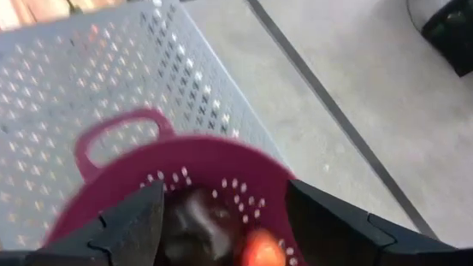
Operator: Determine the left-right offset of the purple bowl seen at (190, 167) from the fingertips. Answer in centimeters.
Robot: left 1.9 cm
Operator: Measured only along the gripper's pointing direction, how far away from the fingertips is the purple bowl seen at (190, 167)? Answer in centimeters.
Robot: 5.1 cm
